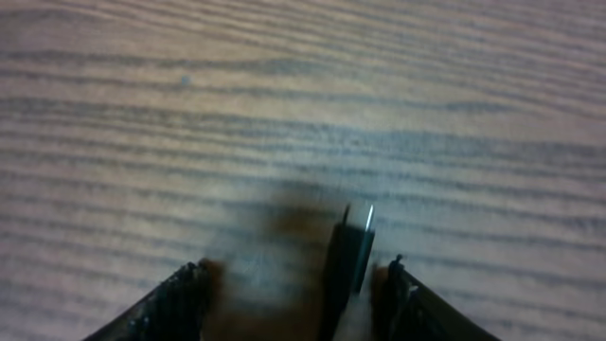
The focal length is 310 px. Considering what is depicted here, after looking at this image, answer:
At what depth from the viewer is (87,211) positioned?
10.8cm

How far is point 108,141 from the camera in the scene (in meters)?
0.114

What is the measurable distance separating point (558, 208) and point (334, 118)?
82mm

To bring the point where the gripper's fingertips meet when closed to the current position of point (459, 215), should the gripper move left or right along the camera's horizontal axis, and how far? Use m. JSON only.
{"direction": "right", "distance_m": 0.054}

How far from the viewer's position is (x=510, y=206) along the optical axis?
0.339ft

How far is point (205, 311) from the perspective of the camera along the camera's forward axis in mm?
99

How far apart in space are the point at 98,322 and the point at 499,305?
0.130m

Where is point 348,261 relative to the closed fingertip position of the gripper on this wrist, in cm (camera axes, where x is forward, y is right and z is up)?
(0.3, 1.6, 0.5)

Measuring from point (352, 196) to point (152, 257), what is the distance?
0.071m

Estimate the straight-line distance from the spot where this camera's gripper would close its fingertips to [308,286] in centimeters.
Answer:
0.7

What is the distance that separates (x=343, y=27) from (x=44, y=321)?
0.485 ft

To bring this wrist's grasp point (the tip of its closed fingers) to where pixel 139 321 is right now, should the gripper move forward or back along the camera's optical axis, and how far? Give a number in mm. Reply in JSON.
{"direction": "back", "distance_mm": 35}

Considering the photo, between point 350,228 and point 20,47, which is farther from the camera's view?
point 20,47

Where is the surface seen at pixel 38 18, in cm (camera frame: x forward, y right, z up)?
(12.7, -10.9, 6.3)

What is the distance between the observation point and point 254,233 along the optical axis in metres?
0.104

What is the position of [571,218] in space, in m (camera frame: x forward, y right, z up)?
(0.102, 0.091, -0.017)

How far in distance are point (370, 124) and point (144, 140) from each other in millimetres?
83

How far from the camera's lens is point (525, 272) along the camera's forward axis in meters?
0.099

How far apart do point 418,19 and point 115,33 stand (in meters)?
0.122

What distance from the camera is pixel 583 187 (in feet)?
0.341

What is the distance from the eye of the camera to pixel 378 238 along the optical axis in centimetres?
10.3

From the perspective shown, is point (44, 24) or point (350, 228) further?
point (44, 24)

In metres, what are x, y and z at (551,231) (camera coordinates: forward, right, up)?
(0.101, 0.083, -0.021)

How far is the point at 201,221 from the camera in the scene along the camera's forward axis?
10.6cm

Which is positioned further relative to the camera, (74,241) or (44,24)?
(44,24)
